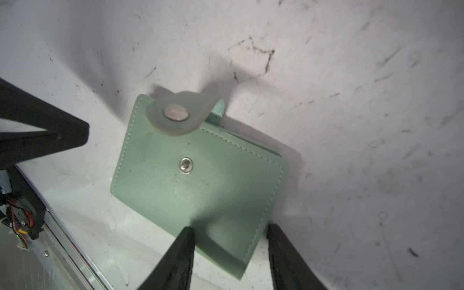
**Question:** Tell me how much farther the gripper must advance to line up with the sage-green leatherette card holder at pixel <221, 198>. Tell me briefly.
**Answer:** The sage-green leatherette card holder at pixel <221, 198>: 0.2 inches.

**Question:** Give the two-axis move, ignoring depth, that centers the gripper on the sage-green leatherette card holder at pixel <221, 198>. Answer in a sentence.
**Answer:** Move 0.2 inches left and 0.8 inches up.

